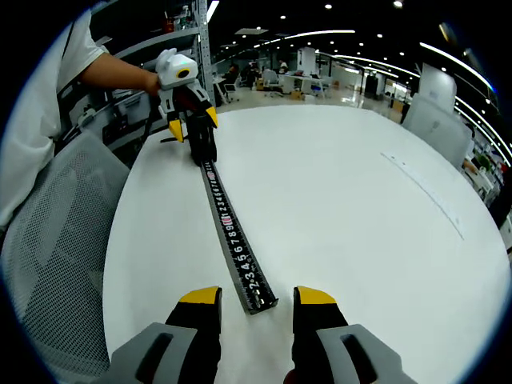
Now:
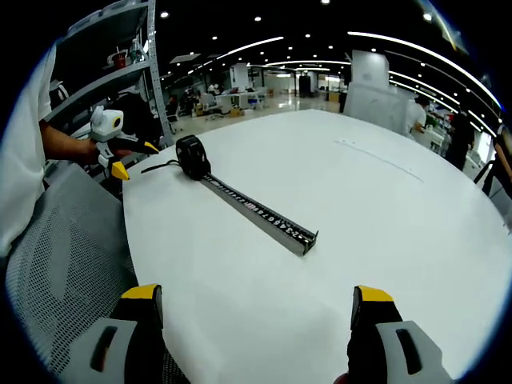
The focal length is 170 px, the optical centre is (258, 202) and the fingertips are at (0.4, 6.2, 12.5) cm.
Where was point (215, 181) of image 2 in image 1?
[213, 172]
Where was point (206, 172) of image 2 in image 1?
[209, 158]
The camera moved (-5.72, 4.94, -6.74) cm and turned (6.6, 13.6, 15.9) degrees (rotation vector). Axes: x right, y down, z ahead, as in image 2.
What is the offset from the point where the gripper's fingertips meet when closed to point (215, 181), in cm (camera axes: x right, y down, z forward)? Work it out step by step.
Same point in image 1: (213, 172)
Lens distortion: small
With the camera's turn undone = (213, 172) rotated by (-6.6, -13.6, -15.9) degrees = (163, 210)
Parallax in x = 163 - 215 = -52 px
Pixels from centre = 163 - 258 = -95 px
Depth = (focal length * move right - pixels from centre * move ahead) / parallax = (170 * (-5.72) - (-95) * (-6.74)) / (-52) = (-972.4 - 640.3) / (-52) = -1612.7 / (-52) = 31.0 cm
Right of the camera ≈ -8.0 cm
Down from the camera ≈ -4.1 cm
Offset = (right, down, depth) - fingertips = (-8.0, -4.1, 31.0) - (0.4, 6.2, 12.5) = (-8.4, -10.3, 18.5) cm
Would closing now pinch that exact spot? no
